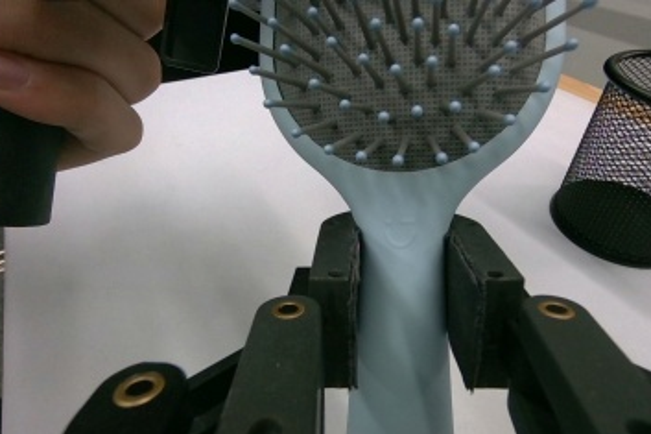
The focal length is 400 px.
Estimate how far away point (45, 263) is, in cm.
22.4
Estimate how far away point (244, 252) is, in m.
0.236
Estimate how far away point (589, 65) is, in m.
1.353
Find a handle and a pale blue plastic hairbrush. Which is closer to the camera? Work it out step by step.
Handle: at (17, 143), depth ≈ 10.4 cm
Pale blue plastic hairbrush: at (410, 84), depth ≈ 8.2 cm
Depths: 8.2 < 10.4
Closer: pale blue plastic hairbrush
